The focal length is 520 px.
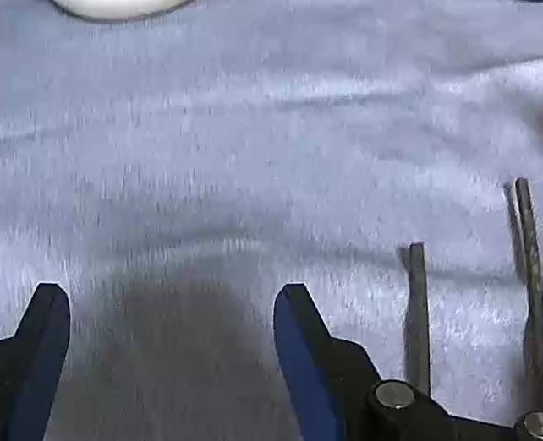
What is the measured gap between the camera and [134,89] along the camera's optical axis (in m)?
0.319

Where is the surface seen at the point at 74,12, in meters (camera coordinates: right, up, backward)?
(-0.152, 0.164, -0.365)

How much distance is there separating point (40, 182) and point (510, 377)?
26.3 centimetres

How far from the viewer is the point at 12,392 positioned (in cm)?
7.6

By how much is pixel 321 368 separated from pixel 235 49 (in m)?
0.292

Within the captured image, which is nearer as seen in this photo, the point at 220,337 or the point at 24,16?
the point at 220,337

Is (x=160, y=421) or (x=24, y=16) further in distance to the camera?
(x=24, y=16)

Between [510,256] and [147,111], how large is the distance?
0.225 metres

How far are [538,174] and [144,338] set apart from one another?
0.780 feet

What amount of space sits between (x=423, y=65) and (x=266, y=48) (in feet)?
0.364

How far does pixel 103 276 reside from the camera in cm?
23.7

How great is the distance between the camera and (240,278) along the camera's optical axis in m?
0.240

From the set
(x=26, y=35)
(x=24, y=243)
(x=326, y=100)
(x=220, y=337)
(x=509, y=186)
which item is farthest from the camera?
(x=26, y=35)

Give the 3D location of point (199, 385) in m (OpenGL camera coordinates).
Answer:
(-0.028, -0.070, -0.210)

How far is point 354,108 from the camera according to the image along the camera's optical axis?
310mm

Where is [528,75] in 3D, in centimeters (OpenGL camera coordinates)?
(19.1, 9.7, -33.6)

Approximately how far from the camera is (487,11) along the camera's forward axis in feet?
1.275

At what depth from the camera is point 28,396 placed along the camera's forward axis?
0.080 meters

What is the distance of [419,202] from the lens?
270mm

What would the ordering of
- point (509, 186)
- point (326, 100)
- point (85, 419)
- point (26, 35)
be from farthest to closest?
point (26, 35) > point (326, 100) > point (509, 186) > point (85, 419)

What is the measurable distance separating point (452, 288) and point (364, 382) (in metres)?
0.164

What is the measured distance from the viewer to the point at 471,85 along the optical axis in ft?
1.074
